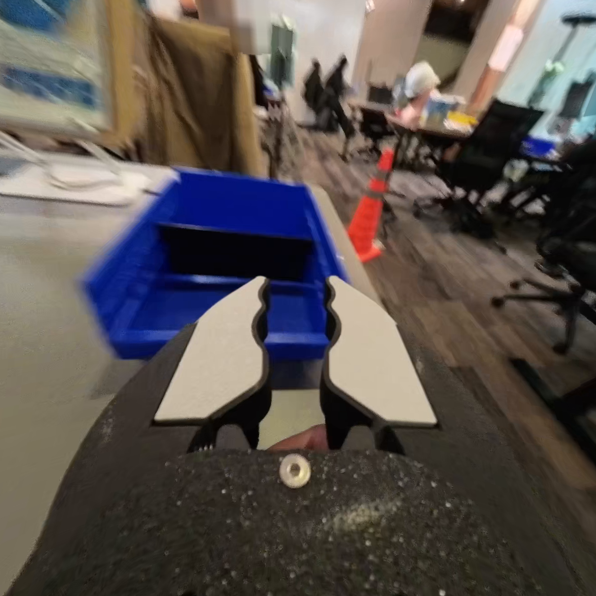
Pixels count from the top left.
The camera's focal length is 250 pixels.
Query: depth of the spot at pixel (571, 348)
Options: 1.49 metres | 0.87 metres | 2.53 metres
Result: 1.49 metres
Query: I'd like the distance from the camera to the orange cone at (371, 213).
Options: 1.72 metres | 3.33 metres | 6.43 metres | 12.41 metres
Result: 1.72 metres
Query: Tell me how far into the scene the spot at pixel (35, 193) sits, measured from the camera.
Options: 0.29 metres | 0.46 metres
Result: 0.46 metres
Query: I need the depth offset of the spot at pixel (437, 16) relative to the spot at pixel (216, 98), please.
Options: 16.82 metres | 7.73 metres | 3.55 metres | 1.63 metres
Result: 3.55 metres
Query: Of the spot at pixel (185, 323) and the spot at pixel (106, 331), which sits deeper in the scene?
Options: the spot at pixel (106, 331) | the spot at pixel (185, 323)
Result: the spot at pixel (185, 323)
Query: Straight-line distance, the spot at pixel (437, 16) to the orange cone at (371, 213)?
Options: 2.10 metres | 6.39 metres | 3.66 metres | 1.20 metres
Result: 6.39 metres
